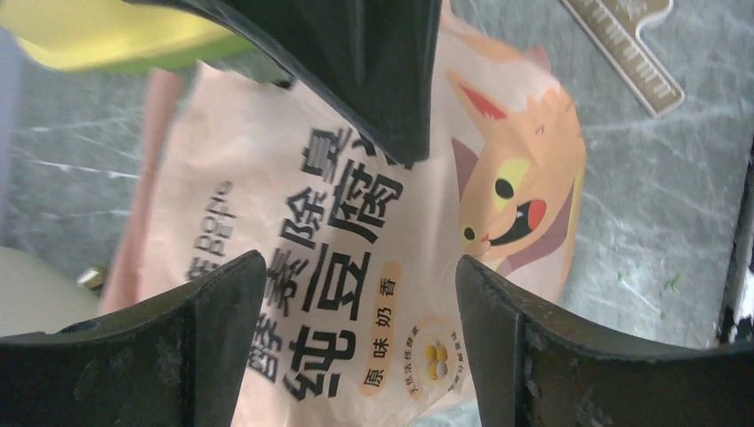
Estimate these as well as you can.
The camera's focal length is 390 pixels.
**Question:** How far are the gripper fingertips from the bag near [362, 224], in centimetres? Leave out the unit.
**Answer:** 1.4

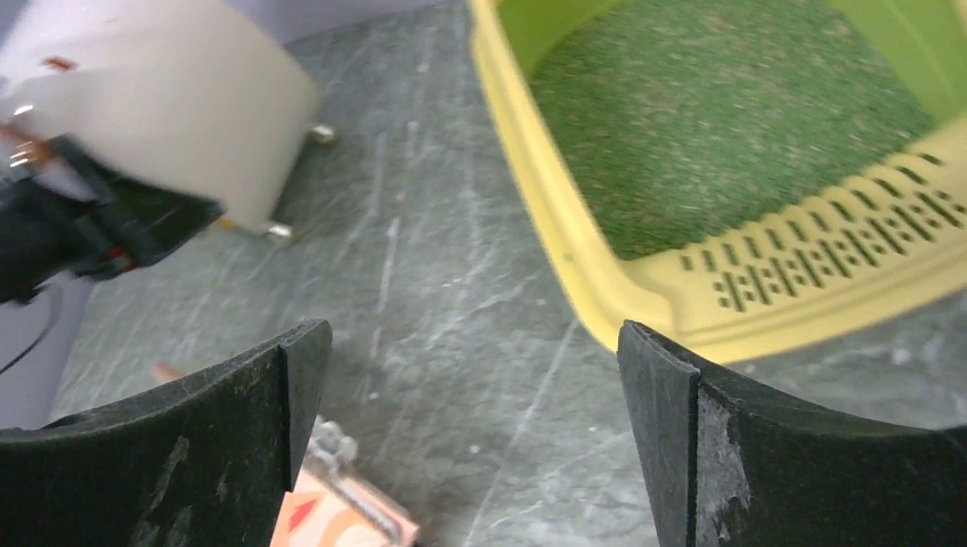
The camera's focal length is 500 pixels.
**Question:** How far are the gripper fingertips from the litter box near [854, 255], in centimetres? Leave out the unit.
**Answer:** 22.0

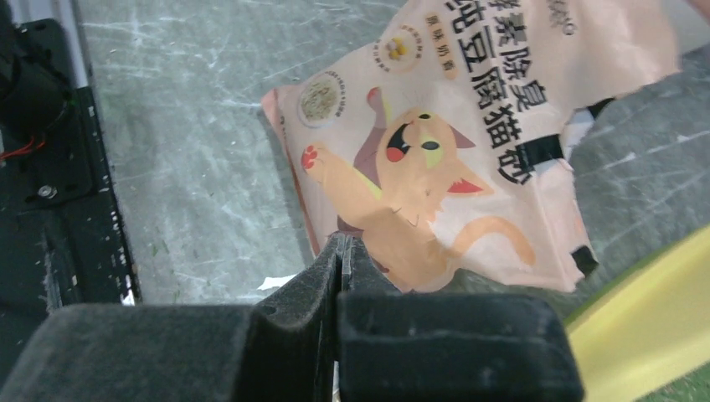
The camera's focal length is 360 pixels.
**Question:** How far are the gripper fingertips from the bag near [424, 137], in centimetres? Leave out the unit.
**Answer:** 15.4

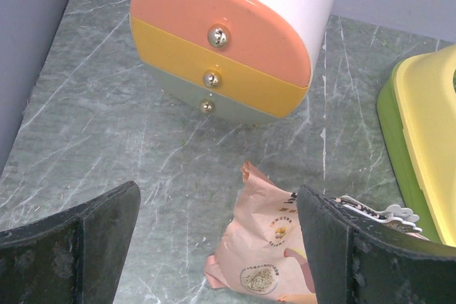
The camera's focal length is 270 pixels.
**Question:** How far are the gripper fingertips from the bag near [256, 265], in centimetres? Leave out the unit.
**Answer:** 22.4

